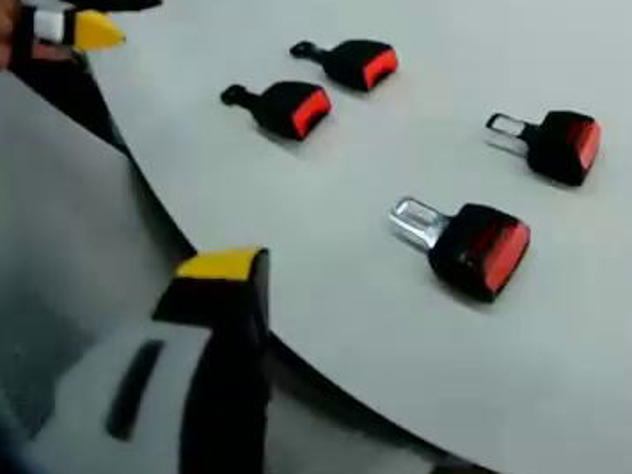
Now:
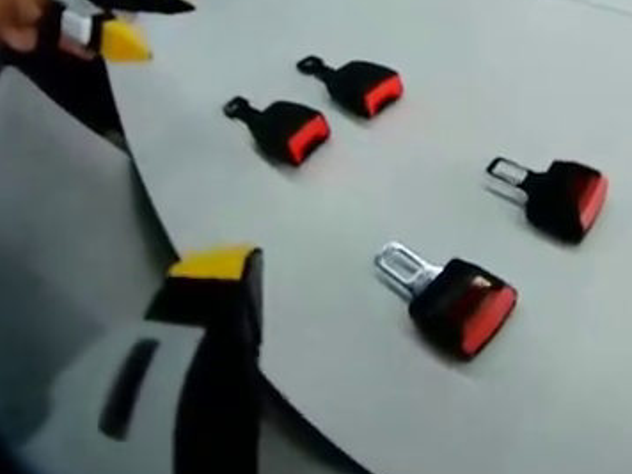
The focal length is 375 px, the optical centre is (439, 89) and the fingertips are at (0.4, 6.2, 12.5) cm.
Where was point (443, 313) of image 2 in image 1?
[461, 257]
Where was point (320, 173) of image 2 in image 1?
[324, 144]
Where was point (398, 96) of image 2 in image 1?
[393, 69]
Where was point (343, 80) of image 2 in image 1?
[338, 59]
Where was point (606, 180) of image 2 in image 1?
[598, 126]
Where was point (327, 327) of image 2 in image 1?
[347, 286]
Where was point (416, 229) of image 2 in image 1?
[425, 183]
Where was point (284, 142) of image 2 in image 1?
[287, 118]
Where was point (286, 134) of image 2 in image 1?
[288, 110]
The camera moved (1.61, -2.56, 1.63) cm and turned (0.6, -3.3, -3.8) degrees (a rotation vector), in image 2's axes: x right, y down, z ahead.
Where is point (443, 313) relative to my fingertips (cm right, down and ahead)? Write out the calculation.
Match in image 1: (461, 257)
Lens distortion: too large to triangulate
Depth by eye ≈ 17.5 cm
Right of the camera ≈ 0.2 cm
Down from the camera ≈ 12.0 cm
Offset = (right, down, depth) − fingertips = (0.2, 12.0, 17.5) − (0.4, 6.2, 12.5) = (-0.2, 5.8, 5.0) cm
Between the fingers? no
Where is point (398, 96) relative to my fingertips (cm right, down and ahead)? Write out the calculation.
Match in image 1: (393, 69)
Lens distortion: small
Without the rotation = (393, 69) rotated by (-0.6, 3.3, 3.8) degrees = (416, 71)
Shift in y = 71 − 96 = -25 px
Pixels from centre = 71 − 89 = -18 px
Depth = (focal length × move down − pixels from centre × move ahead) / shift = (375 × (-2.56) − (-18) × 1.63) / (-25) = (-960 − (-29.34)) / (-25) = -930.66 / (-25) = 37.2 cm
Right of the camera = (x − centre x) × depth / focal length = (398 − 439) × 37.2 / 375 = -4.1 cm
Down from the camera = (y − centre y) × depth / focal length = (96 − 89) × 37.2 / 375 = 0.7 cm
Offset = (right, down, depth) − fingertips = (-4.1, 0.7, 37.2) − (0.4, 6.2, 12.5) = (-4.5, -5.5, 24.7) cm
Between the fingers? no
